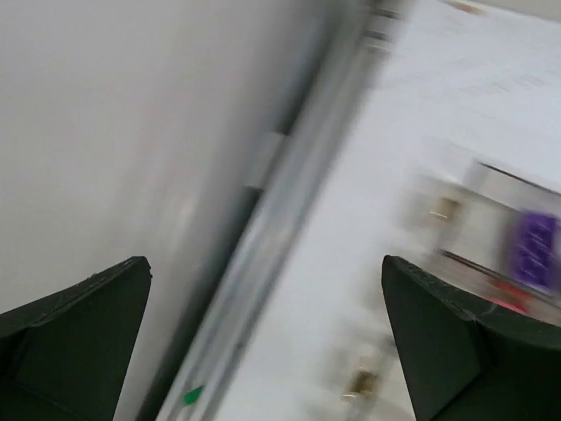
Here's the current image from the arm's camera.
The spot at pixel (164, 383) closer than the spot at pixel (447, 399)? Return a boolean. false
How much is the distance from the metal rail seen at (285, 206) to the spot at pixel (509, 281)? approx 21.8 cm
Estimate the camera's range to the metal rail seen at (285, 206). 41.0 cm.
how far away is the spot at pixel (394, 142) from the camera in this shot The depth is 39.5 cm.
